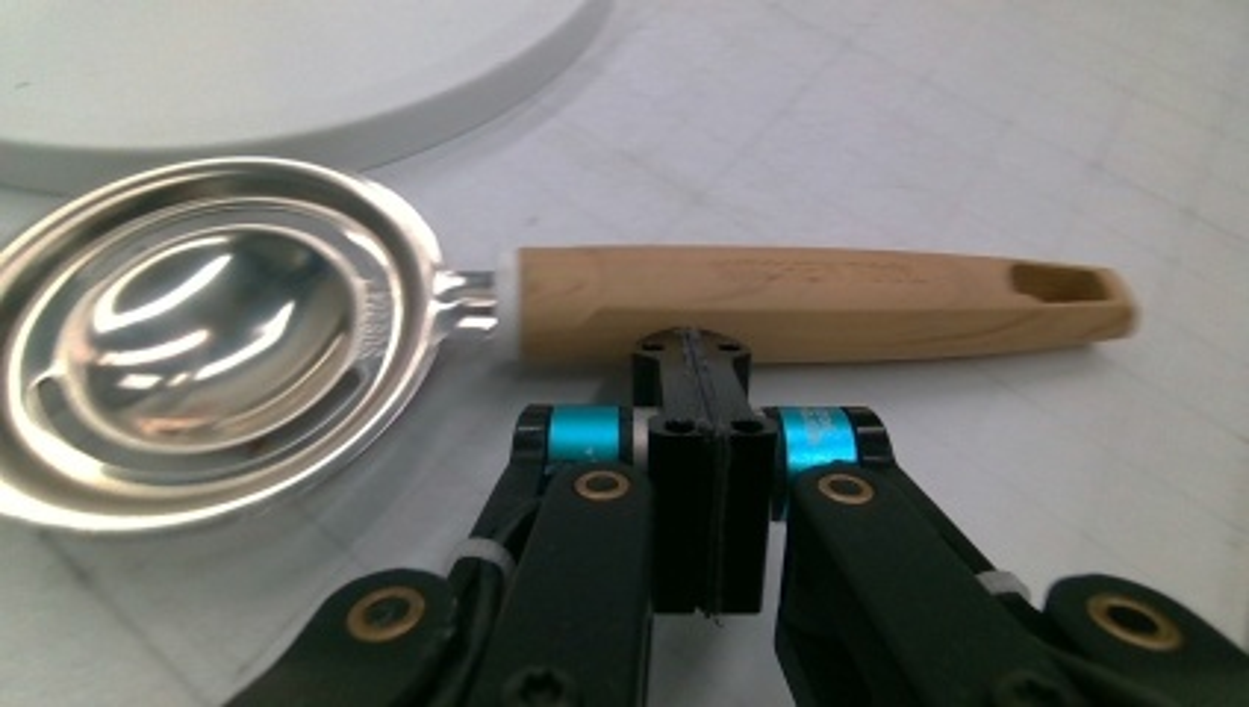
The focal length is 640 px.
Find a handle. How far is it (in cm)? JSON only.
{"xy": [820, 304], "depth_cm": 10.2}
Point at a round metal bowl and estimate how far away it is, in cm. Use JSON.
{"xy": [222, 322], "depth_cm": 11.0}
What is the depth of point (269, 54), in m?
0.137
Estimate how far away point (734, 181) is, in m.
0.145
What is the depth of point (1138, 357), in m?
0.130
